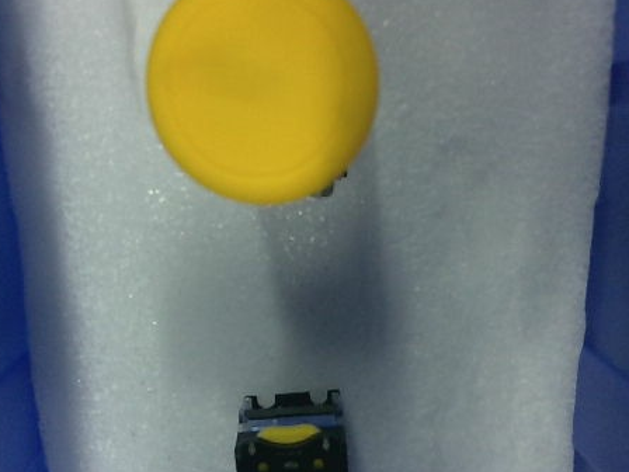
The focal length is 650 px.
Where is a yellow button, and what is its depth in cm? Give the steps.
Position in the image: (263, 65)
Endpoints: (148, 82), (378, 82)
Span in pixels = 378 − 148 = 230 px
Physical span ≈ 3.8 cm
Depth = focal length × physical span / span in pixels = 650 × 3.8 / 230 = 10.7 cm
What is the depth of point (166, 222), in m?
0.185
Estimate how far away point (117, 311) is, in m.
0.190
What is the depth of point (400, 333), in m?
0.193
